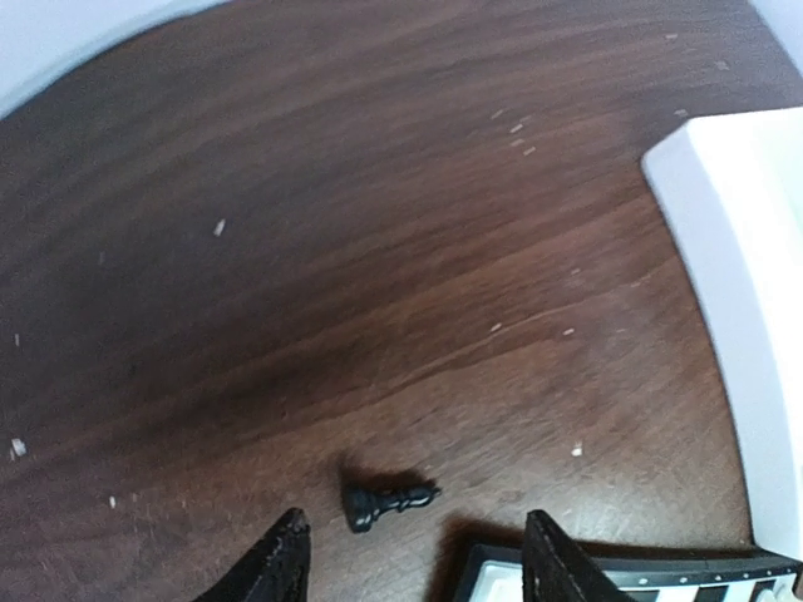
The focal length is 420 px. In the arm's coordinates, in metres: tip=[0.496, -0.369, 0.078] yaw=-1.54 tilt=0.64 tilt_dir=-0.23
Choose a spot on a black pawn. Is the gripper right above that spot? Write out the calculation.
Black pawn: pixel (364, 504)
Where the gripper would land: (384, 480)
Gap right in the image: about -0.007 m
Gap up in the image: about -0.010 m
Image right, in the arm's axes = (cos(yaw), sin(yaw)) = (cos(-1.54), sin(-1.54)) = (0.031, -1.000)
Image up, in the arm's axes = (-sin(yaw), cos(yaw)) = (1.000, 0.031)
Move = gap right * image right + gap up * image up = -0.007 * (0.031, -1.000) + (-0.010) * (1.000, 0.031) = (-0.010, 0.007) m
New position = tip + move = (0.496, -0.369) + (-0.010, 0.007) = (0.486, -0.362) m
Length of the move = sqrt((-0.010)^2 + 0.007^2) = 0.012 m
Lined up (within 0.02 m)? 0.012 < 0.02, so yes
